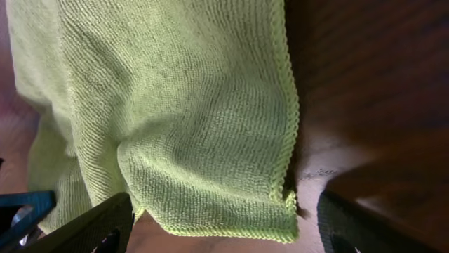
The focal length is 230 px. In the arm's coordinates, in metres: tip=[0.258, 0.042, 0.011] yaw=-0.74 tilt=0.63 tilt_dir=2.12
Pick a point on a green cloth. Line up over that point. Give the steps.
Green cloth: pixel (155, 77)
Spot straight below the gripper: (233, 199)
Offset right in the image ≈ -0.060 m
Offset up in the image ≈ 0.051 m
Image right, in the arm's axes = (cos(yaw), sin(yaw)) = (cos(-0.74), sin(-0.74)) = (0.738, -0.674)
Image up, in the arm's axes = (-sin(yaw), cos(yaw)) = (0.674, 0.738)
Move = offset right × image right + offset up × image up = -0.060 × (0.738, -0.674) + 0.051 × (0.674, 0.738) = (-0.010, 0.078) m
Target = tip + move = (0.258, 0.042) + (-0.010, 0.078) = (0.248, 0.120) m
Distance to move = √((-0.010)² + 0.078²) = 0.079 m
Lined up to begin with (within 0.02 m)? 0.079 ≥ 0.02, so no
